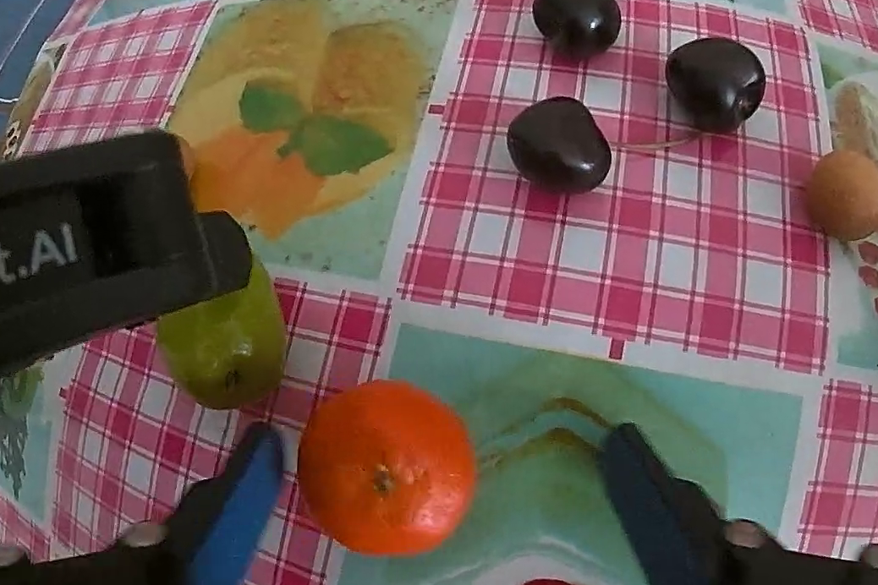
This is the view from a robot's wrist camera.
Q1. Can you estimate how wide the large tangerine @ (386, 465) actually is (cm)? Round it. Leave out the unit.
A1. 4

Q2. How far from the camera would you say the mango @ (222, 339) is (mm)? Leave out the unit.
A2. 117

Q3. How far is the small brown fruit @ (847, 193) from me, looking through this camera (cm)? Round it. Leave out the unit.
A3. 10

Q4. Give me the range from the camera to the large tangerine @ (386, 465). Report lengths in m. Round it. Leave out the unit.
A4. 0.10

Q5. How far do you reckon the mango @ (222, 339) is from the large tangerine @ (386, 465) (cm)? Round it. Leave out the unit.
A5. 5

